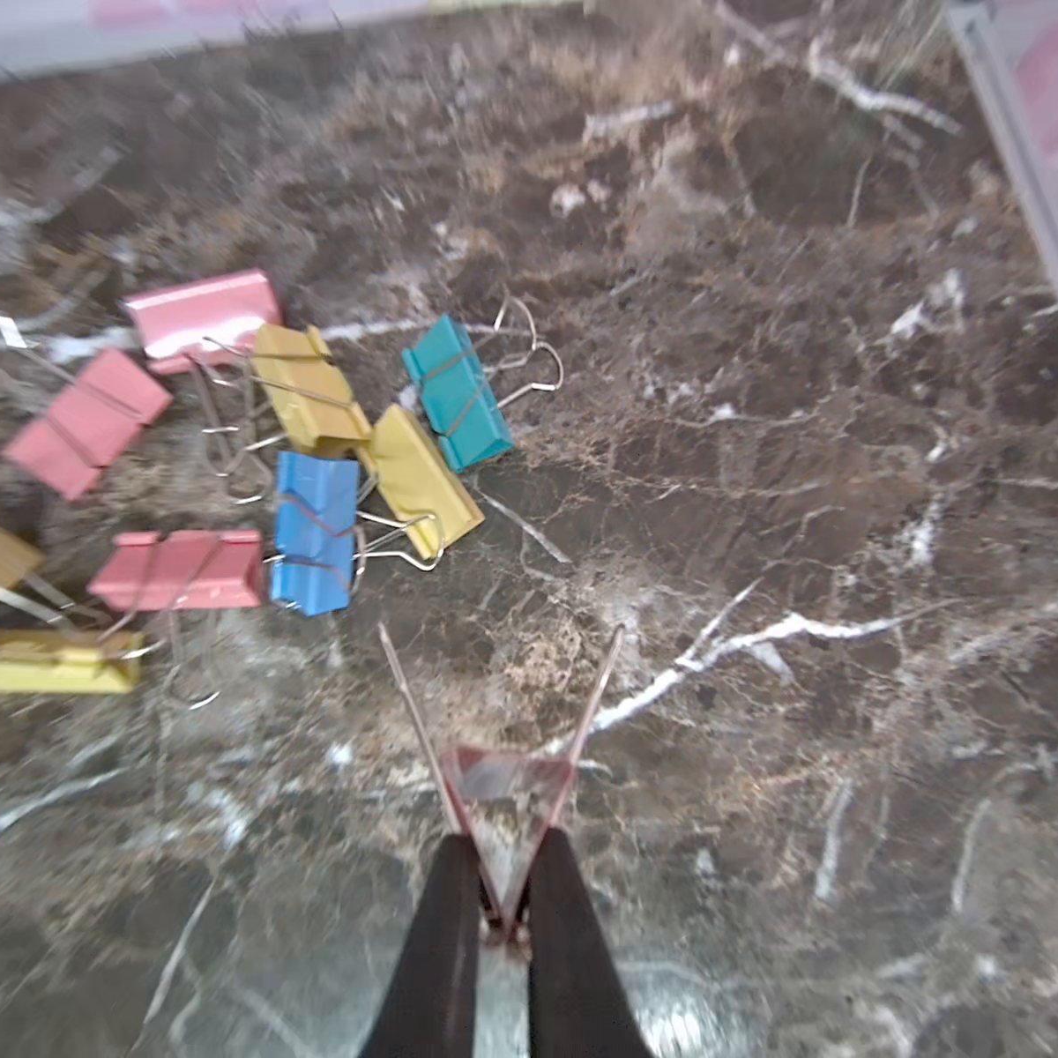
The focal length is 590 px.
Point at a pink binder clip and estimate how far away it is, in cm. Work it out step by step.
Location: (201, 321)
Edge pixels: (142, 337), (279, 305)
Size in the image = sqrt((279 - 142)^2 + (337 - 305)^2) = 141 px
Physical size ≈ 5.3 cm
Distance from the camera = focal length * physical size / size in the image = 590 * 5.3 / 141 = 22.2 cm
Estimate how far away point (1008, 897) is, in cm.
22.6
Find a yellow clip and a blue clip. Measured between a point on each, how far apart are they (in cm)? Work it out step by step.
Yellow clip: at (419, 487), depth ≈ 22.3 cm
Blue clip: at (313, 563), depth ≈ 20.4 cm
Gap in the image plane ≈ 4.3 cm
Depth gap = 22.3 - 20.4 = 1.9 cm
Distance = sqrt(gap in the image plane^2 + depth gap^2) = sqrt(4.3^2 + 1.9^2) = 4.7 cm
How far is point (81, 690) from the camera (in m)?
0.21
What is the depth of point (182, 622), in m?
0.22
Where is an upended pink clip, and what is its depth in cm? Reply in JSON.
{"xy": [71, 443], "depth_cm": 21.6}
